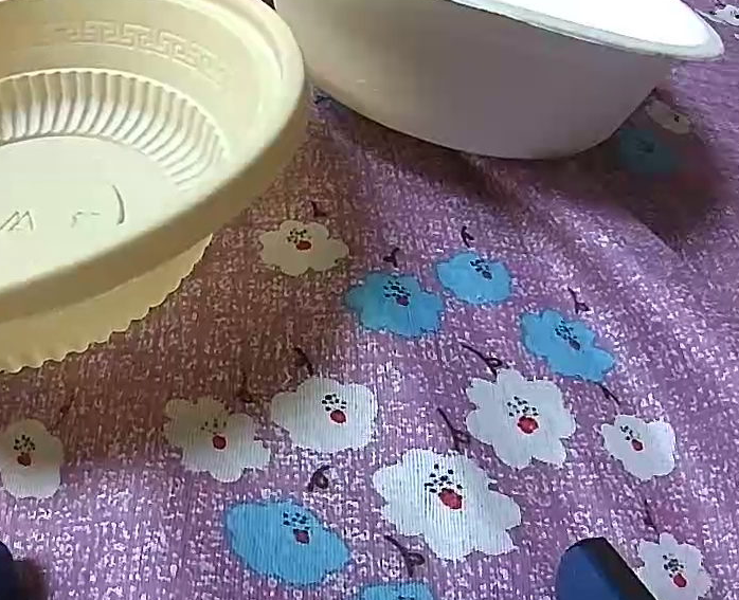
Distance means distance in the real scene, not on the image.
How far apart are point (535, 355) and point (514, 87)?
6.4 cm

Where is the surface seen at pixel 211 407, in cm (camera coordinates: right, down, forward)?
(-3.3, 2.2, 13.0)

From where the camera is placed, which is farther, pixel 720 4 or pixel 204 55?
pixel 720 4

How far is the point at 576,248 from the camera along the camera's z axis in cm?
17.3

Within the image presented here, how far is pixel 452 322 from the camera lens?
15.2 cm

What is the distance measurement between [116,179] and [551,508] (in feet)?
0.461

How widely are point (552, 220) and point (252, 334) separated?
0.091m

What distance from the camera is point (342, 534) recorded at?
116mm

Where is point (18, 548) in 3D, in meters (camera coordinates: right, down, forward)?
(-0.066, 0.047, 0.104)

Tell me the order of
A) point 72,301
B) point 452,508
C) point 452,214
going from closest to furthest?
point 72,301, point 452,508, point 452,214

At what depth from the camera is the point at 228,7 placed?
0.524ft

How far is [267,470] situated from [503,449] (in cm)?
4.9

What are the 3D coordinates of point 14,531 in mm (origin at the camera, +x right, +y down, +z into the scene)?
(-68, 44, 106)

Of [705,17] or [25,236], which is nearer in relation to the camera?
[25,236]

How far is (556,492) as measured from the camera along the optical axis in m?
0.126

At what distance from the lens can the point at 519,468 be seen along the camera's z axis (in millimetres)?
129

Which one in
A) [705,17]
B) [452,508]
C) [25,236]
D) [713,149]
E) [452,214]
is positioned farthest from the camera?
[705,17]

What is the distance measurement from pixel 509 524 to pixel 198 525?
60 millimetres

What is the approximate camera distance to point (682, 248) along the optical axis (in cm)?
18.0

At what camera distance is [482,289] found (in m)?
0.161

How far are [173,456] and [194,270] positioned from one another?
51 millimetres

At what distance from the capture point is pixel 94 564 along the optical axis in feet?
0.343

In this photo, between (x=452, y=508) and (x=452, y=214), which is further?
(x=452, y=214)
